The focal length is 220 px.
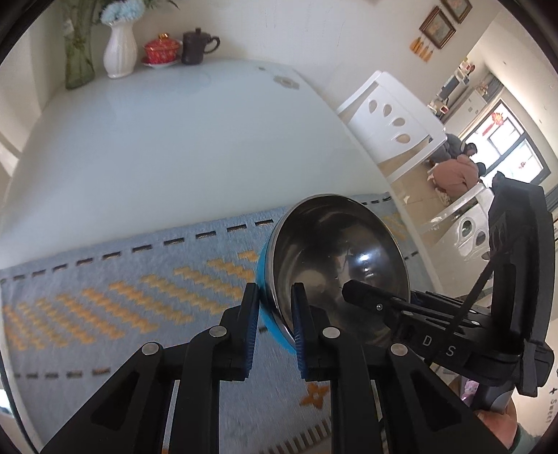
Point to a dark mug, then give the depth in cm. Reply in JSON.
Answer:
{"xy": [198, 47], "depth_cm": 43.9}

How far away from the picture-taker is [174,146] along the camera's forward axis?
31.2 cm

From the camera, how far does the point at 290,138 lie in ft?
1.380

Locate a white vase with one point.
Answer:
[119,50]

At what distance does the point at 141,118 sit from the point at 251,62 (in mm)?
469

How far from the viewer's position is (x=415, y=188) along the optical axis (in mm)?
2296

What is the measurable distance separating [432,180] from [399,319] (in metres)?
3.173

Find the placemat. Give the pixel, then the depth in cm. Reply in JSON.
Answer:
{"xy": [131, 299], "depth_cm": 19.3}

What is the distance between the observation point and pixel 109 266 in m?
0.198

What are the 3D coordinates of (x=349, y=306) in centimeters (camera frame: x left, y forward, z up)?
(-5.8, 16.9, -6.5)

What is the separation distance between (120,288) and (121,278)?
0.012 metres

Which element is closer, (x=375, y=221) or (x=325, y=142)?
(x=375, y=221)

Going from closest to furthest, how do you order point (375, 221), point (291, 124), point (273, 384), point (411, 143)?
point (375, 221), point (273, 384), point (291, 124), point (411, 143)

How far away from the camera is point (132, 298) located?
19.4 centimetres

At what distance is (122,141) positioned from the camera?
0.928 ft

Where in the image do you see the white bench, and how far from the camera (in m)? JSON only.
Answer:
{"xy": [168, 136], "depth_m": 0.319}

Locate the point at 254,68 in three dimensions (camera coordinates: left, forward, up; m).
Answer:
(0.073, 0.574, 0.504)

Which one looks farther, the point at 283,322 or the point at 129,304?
the point at 129,304

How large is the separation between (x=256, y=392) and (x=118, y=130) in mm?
445

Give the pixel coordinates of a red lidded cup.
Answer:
[162,50]

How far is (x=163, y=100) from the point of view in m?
0.363

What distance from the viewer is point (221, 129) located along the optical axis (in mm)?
367
